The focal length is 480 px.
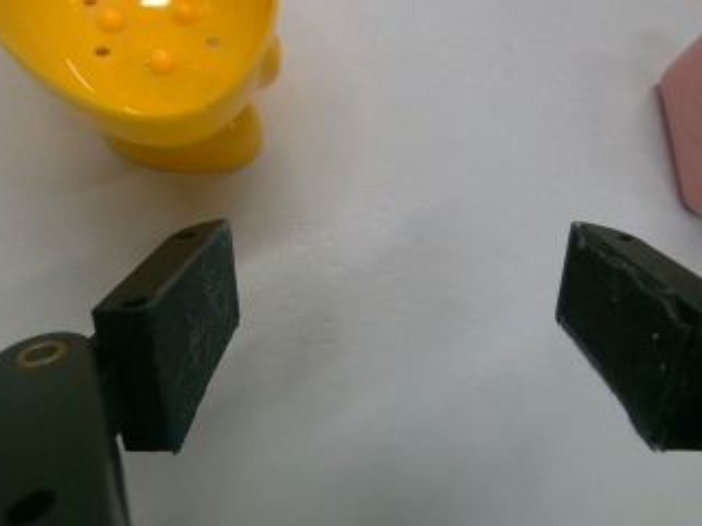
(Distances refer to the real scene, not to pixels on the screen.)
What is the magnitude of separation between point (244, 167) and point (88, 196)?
0.156 ft

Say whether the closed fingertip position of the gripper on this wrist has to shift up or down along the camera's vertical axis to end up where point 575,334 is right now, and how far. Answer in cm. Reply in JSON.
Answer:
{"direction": "down", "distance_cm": 2.0}

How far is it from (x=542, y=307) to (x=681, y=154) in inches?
3.91

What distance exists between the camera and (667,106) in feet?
0.669

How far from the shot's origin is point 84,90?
0.131m

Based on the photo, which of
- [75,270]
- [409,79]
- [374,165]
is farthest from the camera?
[409,79]

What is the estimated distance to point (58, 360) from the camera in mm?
70

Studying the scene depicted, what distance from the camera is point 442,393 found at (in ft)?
0.461

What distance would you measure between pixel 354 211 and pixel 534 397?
0.271 ft

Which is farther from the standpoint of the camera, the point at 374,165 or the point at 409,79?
the point at 409,79

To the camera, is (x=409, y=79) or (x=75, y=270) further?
(x=409, y=79)

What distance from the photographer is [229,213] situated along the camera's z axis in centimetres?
15.3

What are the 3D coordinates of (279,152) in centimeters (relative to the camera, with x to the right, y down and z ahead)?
(-2.4, -3.8, 16.5)

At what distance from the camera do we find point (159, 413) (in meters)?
0.076

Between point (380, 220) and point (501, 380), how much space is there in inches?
2.53

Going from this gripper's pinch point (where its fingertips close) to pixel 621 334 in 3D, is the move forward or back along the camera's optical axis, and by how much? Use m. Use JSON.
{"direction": "back", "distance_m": 0.023}

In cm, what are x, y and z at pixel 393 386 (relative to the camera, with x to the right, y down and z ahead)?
(1.3, 3.6, 13.9)

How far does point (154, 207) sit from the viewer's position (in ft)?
0.490

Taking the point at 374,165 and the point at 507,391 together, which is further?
the point at 374,165

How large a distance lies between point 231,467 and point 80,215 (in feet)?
0.282

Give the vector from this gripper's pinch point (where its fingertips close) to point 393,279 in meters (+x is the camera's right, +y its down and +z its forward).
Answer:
(0.005, 0.010, 0.045)

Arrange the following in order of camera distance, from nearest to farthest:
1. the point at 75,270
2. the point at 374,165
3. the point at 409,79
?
1. the point at 75,270
2. the point at 374,165
3. the point at 409,79

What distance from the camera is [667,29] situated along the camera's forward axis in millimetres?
238

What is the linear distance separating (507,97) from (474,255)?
0.257ft

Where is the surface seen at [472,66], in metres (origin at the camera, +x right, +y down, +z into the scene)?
(0.052, -0.083, 0.200)

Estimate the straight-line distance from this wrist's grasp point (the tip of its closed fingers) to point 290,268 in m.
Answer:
0.050

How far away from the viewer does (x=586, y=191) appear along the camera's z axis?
7.20 inches
